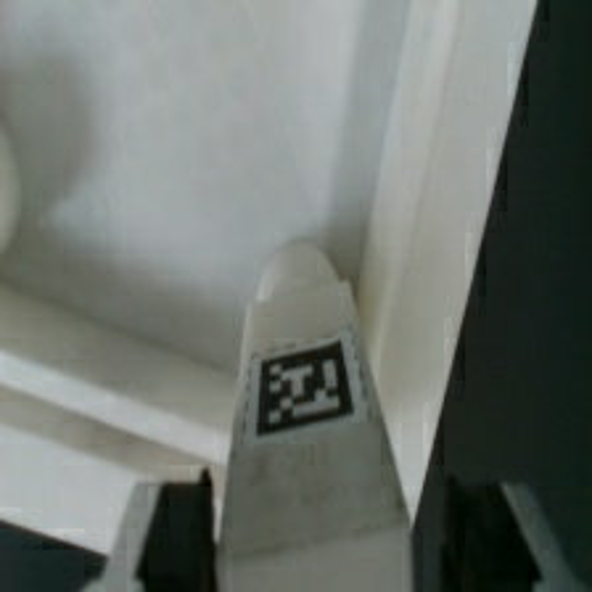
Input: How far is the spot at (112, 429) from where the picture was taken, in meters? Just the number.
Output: 0.136
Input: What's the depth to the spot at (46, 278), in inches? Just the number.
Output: 5.7
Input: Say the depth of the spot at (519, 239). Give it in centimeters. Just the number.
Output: 15.5
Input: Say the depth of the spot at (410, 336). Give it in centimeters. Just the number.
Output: 13.0
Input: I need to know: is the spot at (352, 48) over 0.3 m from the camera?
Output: no
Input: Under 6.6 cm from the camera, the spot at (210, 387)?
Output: no
